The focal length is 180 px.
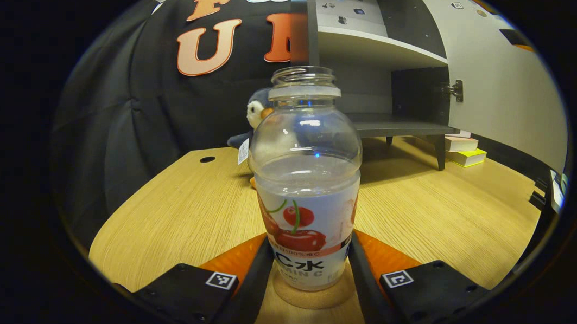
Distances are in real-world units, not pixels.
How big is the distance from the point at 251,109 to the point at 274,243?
0.275m

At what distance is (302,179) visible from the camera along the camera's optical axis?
0.079m

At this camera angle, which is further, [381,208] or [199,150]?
[199,150]

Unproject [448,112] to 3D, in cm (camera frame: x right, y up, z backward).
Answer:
(37.0, 13.1, -26.6)

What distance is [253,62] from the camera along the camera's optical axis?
0.579 metres

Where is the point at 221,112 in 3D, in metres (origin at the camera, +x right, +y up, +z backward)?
(-0.282, 0.225, -0.664)

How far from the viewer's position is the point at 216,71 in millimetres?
587

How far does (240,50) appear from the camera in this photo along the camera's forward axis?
556mm

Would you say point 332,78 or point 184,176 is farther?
point 184,176

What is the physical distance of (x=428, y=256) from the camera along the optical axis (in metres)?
0.134

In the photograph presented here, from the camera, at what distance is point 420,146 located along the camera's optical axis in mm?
521

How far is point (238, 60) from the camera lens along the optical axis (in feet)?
1.880

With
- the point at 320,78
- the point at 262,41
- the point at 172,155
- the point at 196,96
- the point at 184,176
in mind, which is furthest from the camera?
the point at 172,155

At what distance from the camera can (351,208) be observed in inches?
3.53

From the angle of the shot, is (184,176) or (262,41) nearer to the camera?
(184,176)

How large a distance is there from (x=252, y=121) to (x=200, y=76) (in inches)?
20.28

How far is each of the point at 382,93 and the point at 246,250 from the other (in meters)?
0.611

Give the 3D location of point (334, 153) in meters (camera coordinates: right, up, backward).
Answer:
(0.021, 0.004, -0.080)

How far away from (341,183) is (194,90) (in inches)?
30.49

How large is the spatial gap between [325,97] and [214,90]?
2.285 ft

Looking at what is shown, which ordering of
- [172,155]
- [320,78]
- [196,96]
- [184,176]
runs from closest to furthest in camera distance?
[320,78] → [184,176] → [196,96] → [172,155]

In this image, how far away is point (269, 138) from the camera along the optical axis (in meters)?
0.085

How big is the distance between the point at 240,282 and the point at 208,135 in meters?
0.740
